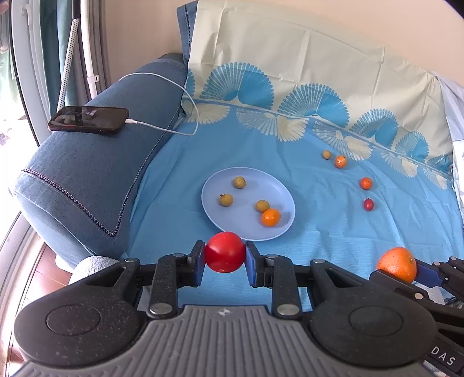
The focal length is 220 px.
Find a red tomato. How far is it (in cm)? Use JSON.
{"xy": [225, 251], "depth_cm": 13.5}
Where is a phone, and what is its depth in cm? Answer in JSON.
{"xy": [88, 119], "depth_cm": 31.9}
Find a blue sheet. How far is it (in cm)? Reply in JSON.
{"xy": [333, 232], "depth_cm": 42.8}
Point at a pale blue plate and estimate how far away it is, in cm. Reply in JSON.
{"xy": [212, 186], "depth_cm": 45.7}
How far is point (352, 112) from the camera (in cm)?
65.6
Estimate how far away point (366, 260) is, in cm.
38.5
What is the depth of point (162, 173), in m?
0.482
